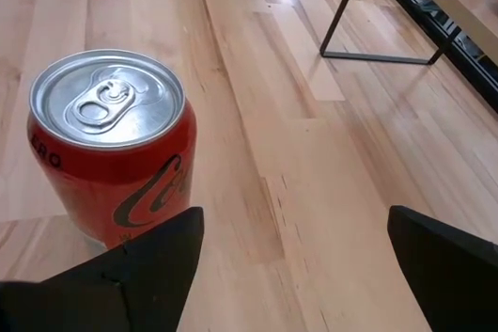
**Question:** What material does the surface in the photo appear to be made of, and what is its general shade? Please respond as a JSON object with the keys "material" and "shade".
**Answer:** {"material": "wood", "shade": "light brown"}

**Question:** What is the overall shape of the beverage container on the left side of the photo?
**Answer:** Cylindrical

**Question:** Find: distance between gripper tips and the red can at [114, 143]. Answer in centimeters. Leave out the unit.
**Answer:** 7.1

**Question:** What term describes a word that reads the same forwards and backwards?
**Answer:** A palindrome

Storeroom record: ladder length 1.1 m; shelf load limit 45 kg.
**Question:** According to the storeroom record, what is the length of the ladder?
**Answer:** The ladder is 1.1 m long.

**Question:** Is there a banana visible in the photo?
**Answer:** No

